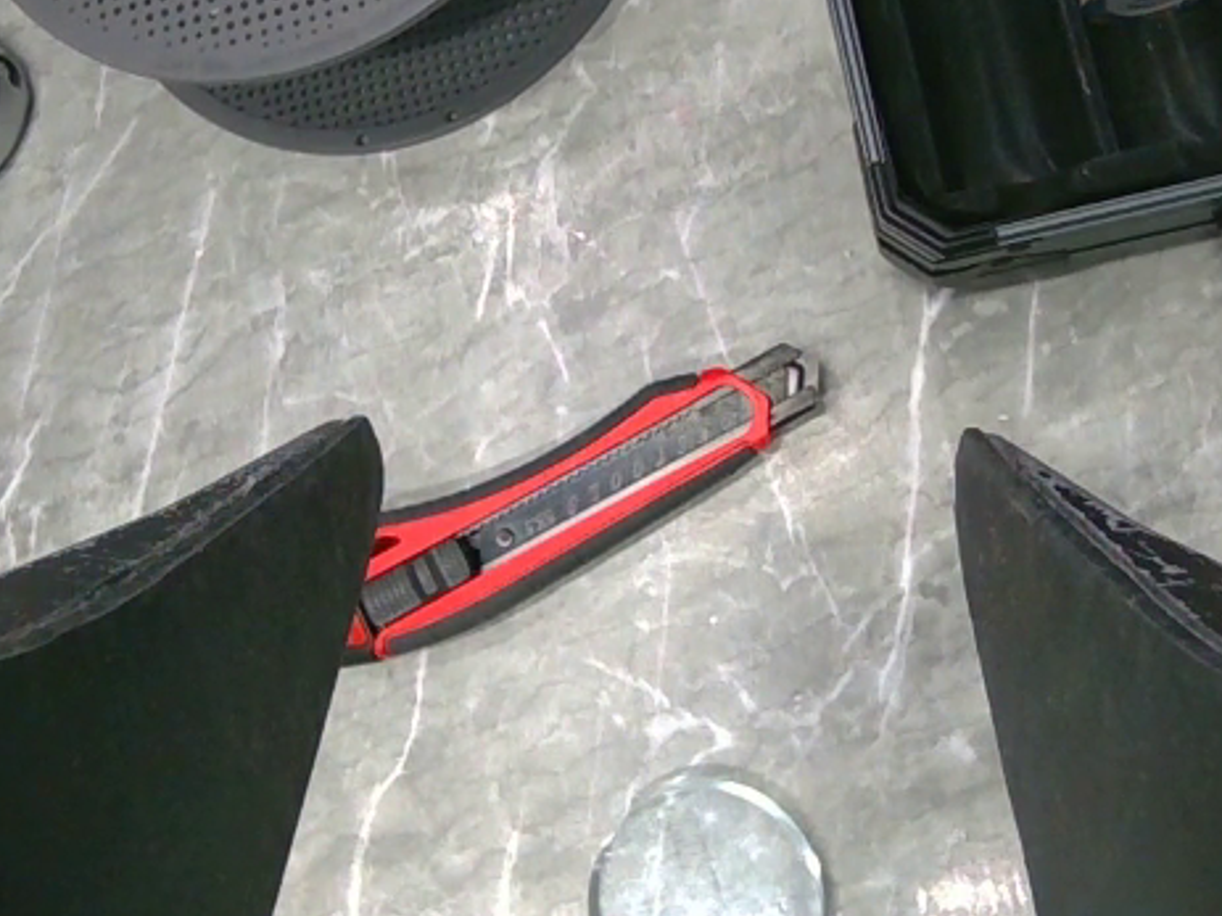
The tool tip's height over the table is eighteen centimetres.
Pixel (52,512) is zero centimetres above the table.
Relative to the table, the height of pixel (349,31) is seven centimetres.
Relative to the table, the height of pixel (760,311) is zero centimetres.
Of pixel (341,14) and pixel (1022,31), pixel (341,14) is higher.
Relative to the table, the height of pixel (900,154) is four centimetres.
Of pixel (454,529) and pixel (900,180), pixel (900,180) is higher.
